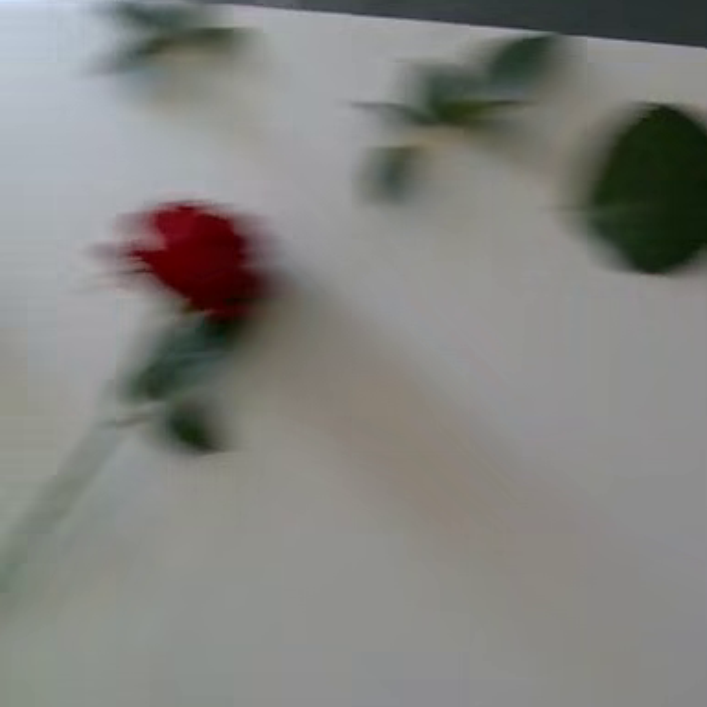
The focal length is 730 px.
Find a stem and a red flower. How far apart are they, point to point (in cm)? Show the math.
Stem: pixel (98, 442), depth ≈ 48.3 cm
Red flower: pixel (210, 262), depth ≈ 42.7 cm
Offset across the image ≈ 14.3 cm
Depth offset = 48.3 − 42.7 = 5.6 cm
Straight-line distance = √(offset across the image² + depth offset²) = √(14.3² + 5.6²) = 15.4 cm
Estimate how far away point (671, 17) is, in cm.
129.2
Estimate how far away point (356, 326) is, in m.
0.441
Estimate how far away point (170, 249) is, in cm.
41.8
